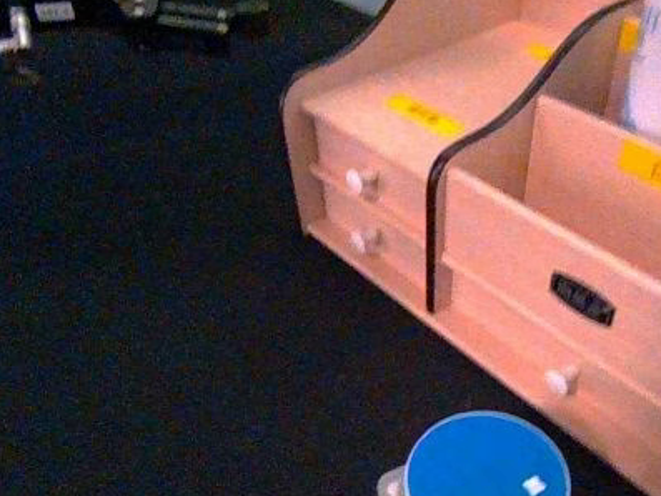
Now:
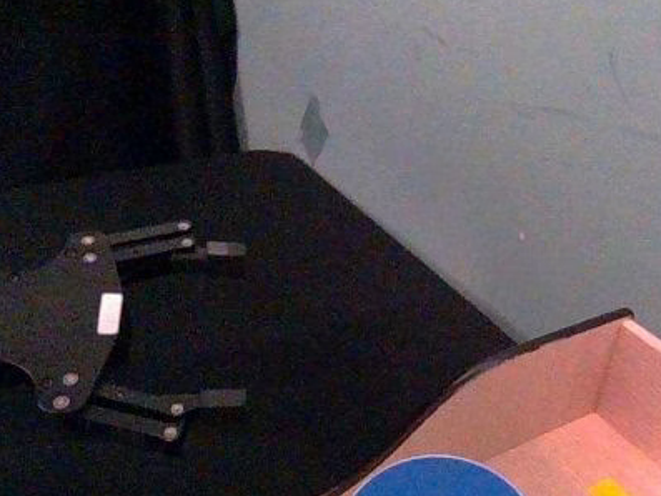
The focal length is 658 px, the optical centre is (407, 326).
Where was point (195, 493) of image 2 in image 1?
[227, 156]
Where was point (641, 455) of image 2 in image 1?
[555, 32]
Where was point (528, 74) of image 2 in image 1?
out of view
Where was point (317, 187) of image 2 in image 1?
out of view
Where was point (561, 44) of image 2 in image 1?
out of view
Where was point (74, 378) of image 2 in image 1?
out of view
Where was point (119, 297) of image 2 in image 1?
out of view
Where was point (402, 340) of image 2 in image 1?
hidden
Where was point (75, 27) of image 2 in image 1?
out of view
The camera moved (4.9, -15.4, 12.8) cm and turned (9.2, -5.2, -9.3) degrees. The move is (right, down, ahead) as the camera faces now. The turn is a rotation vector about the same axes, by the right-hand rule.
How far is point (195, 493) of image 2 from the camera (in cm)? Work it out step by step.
Match in image 1: (227, 156)
Lens distortion: small
With the camera's turn undone = (227, 156) rotated by (-9.2, 5.2, 9.3) degrees = (314, 246)
Disparity in y = 246 − 493 = -247 px
Pixels from centre = 246 − 326 = -80 px
Depth = (focal length × move down − pixels from centre × move ahead) / disparity = (658 × (-15.4) − (-80) × 12.8) / (-247) = (-10133.2 − (-1024)) / (-247) = -9109.2 / (-247) = 36.9 cm
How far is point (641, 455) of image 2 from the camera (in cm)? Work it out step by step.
Match in image 1: (555, 32)
Lens distortion: small
With the camera's turn undone = (555, 32) rotated by (-9.2, 5.2, 9.3) degrees = (646, 176)
Disparity in y = 176 − 455 = -279 px
Pixels from centre = 176 − 326 = -150 px
Depth = (focal length × move down − pixels from centre × move ahead) / disparity = (658 × (-15.4) − (-150) × 12.8) / (-279) = (-10133.2 − (-1920)) / (-279) = -8213.2 / (-279) = 29.4 cm
